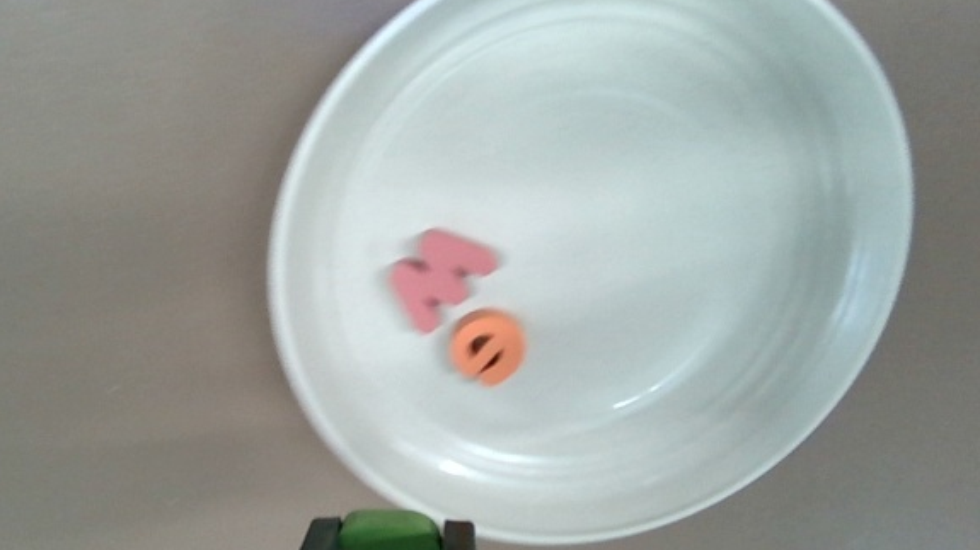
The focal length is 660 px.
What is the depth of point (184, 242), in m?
0.217
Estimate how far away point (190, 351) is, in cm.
23.3
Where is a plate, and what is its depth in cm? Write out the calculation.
Position in the image: (636, 113)
Edges: (354, 471), (825, 0)
Apparent span = √((825 - 354)² + (471 - 0)²) = 666 px
Physical span ≈ 19.6 cm
Distance = focal length · physical span / apparent span = 660 · 19.6 / 666 = 19.4 cm
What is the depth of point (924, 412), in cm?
26.2
